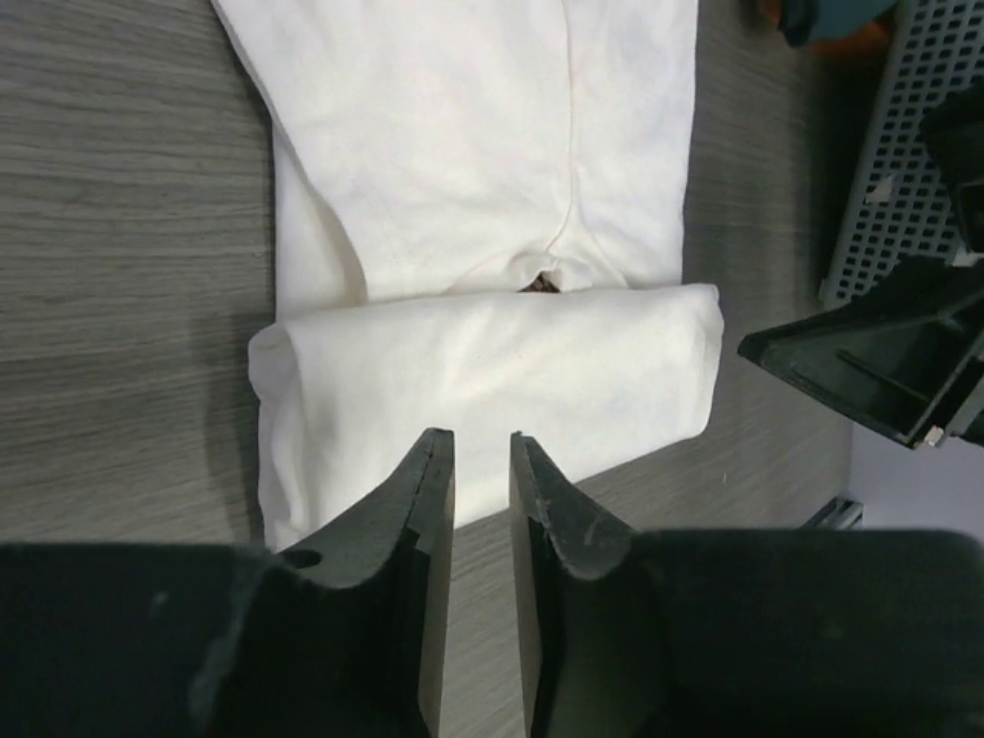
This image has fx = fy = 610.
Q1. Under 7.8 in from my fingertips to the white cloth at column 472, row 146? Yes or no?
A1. Yes.

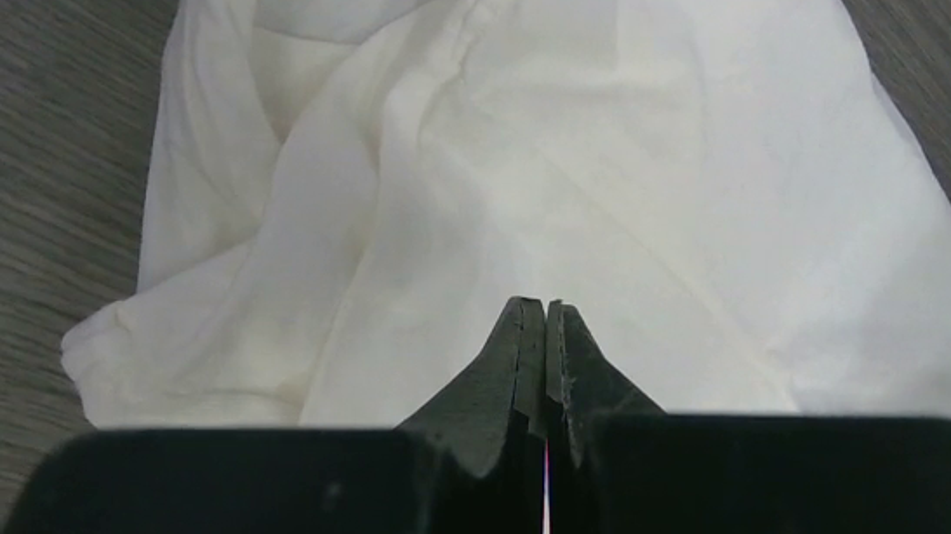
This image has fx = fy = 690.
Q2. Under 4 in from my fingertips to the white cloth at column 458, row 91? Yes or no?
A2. Yes.

